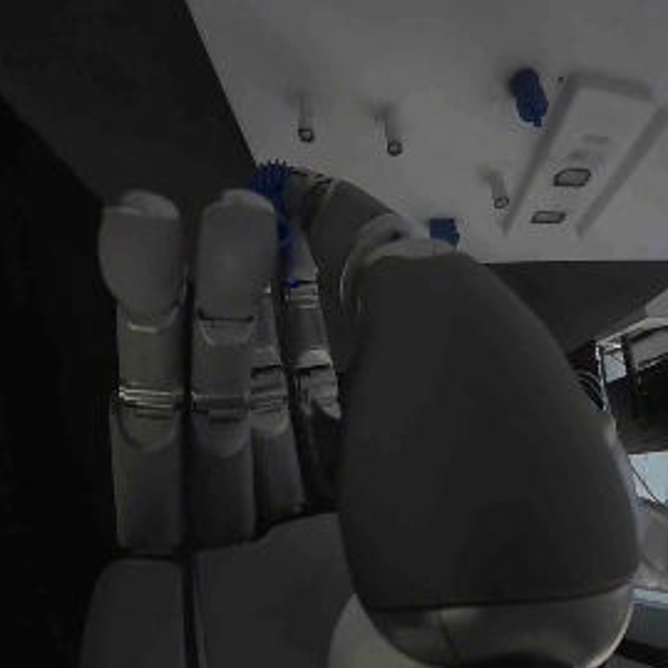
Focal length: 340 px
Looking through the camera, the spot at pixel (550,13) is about 3 inches away.
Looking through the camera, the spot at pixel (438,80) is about 5 inches away.
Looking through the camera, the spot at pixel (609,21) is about 3 inches away.
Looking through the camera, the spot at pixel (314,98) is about 5 inches away.
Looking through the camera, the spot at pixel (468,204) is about 8 inches away.
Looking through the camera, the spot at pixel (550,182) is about 6 inches away.
